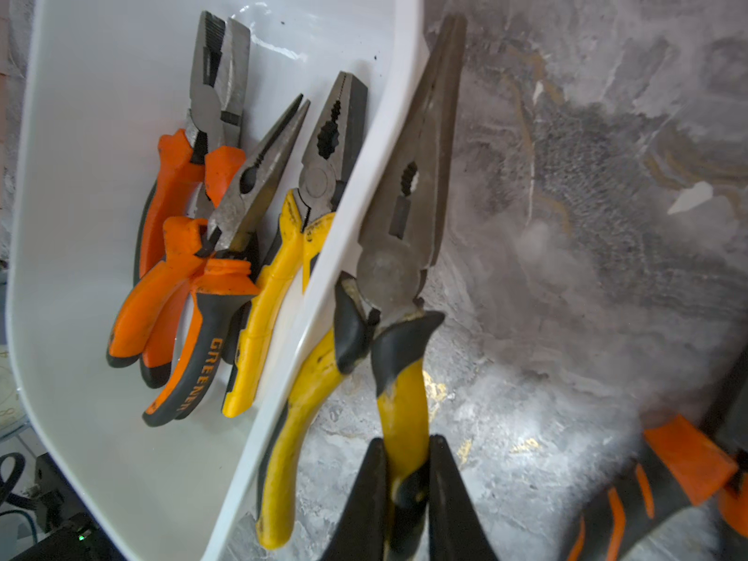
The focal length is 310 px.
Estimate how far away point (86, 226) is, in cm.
16.8
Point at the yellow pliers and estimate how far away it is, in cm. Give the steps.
Location: (335, 143)
Edges: (229, 417), (358, 80)
Size in pixels = sqrt((358 - 229)**2 + (417 - 80)**2) = 361 px
Physical size ~ 16.5 cm
Distance from the camera = focal length * physical size / size in pixels = 310 * 16.5 / 361 = 14.2 cm
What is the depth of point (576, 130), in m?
0.11
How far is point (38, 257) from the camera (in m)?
0.16
